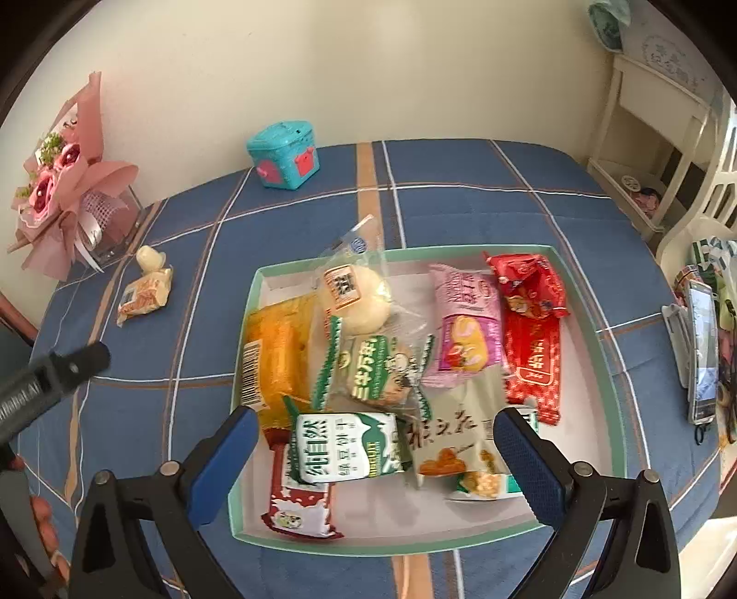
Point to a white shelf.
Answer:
[654,134]

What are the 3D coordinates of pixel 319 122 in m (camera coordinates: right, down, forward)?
(-0.090, -0.335, 0.379)

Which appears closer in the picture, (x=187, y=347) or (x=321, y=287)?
(x=321, y=287)

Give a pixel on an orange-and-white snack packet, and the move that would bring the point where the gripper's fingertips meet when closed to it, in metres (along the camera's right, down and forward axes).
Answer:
(144, 295), offset (-0.273, -0.071, 0.125)

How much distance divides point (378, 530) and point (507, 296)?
8.03 inches

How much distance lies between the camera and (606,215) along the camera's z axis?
11.90 inches

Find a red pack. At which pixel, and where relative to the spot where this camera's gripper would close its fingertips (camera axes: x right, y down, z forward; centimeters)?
[532, 359], offset (12.4, -0.9, 7.0)

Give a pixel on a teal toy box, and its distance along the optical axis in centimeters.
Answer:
(288, 153), 31.0 centimeters

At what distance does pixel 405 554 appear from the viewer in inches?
5.05

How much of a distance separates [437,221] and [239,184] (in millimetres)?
332

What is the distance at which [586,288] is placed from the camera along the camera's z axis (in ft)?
0.794

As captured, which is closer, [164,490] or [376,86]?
[164,490]

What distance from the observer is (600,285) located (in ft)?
0.796

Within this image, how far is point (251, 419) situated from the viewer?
0.309ft

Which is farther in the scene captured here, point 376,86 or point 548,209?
point 376,86

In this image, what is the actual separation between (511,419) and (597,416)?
16.9 centimetres

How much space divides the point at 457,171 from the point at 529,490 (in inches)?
15.65

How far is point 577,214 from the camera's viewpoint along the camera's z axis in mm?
300

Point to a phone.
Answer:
(703,349)

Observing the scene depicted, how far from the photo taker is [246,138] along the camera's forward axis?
37.7 cm

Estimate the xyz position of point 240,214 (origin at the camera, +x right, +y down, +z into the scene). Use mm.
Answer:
(-185, -152, 342)

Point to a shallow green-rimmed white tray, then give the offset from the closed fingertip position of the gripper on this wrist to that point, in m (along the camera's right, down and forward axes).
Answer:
[577,361], offset (0.181, -0.004, 0.075)

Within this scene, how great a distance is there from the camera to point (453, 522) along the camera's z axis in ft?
0.521
